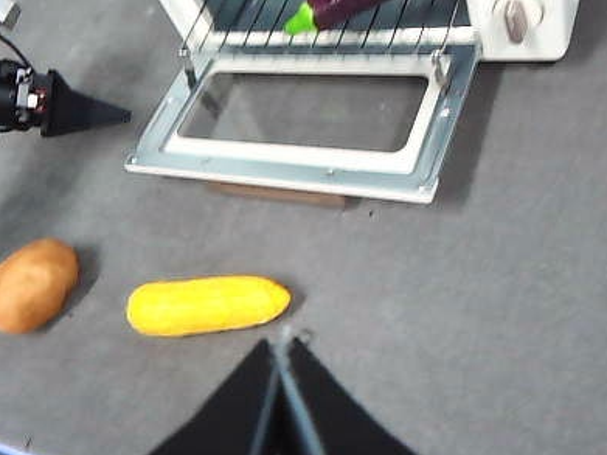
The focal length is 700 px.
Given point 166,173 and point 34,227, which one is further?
point 34,227

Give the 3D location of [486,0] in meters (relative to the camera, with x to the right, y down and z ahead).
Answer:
(0.139, -0.172, 0.536)

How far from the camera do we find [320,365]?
0.119 metres

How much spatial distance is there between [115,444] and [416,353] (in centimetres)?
23.8

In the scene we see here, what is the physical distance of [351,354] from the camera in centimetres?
51.1

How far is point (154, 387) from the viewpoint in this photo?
1.796 ft

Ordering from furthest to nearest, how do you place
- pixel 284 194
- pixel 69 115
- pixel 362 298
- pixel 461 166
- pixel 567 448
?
pixel 69 115 → pixel 284 194 → pixel 461 166 → pixel 362 298 → pixel 567 448

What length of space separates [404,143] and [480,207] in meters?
0.095

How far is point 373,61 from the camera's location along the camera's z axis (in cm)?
60.5

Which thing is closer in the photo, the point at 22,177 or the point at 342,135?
the point at 342,135

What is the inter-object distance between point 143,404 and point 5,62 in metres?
0.335

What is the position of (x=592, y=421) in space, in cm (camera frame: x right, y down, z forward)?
(17.7, 11.9, 43.7)

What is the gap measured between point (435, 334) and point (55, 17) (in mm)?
670

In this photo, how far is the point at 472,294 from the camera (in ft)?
1.664

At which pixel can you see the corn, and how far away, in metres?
(208, 303), 0.527 metres

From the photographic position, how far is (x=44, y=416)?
0.565 meters

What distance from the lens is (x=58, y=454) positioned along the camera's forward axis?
0.543 meters

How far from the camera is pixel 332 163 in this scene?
0.558m
